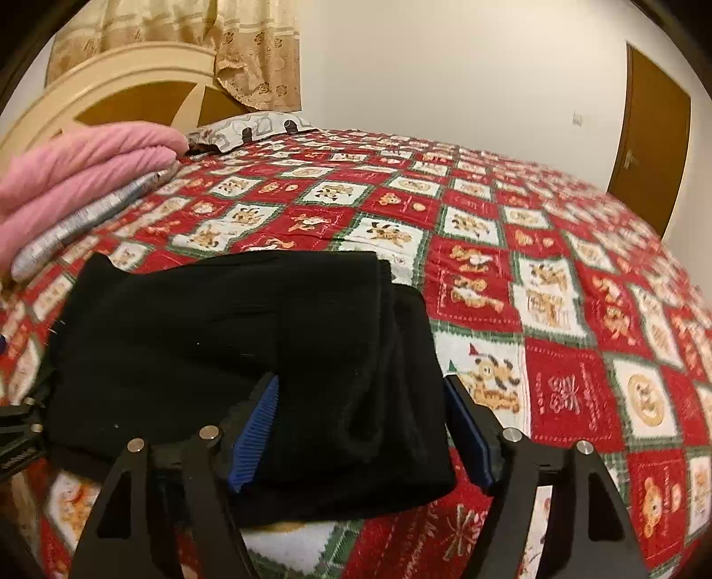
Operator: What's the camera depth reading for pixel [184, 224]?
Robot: 30.2 centimetres
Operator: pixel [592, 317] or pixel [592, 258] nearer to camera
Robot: Pixel [592, 317]
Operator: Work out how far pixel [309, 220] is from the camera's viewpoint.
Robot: 30.0 centimetres
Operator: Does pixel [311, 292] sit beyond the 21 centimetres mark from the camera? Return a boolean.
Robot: False
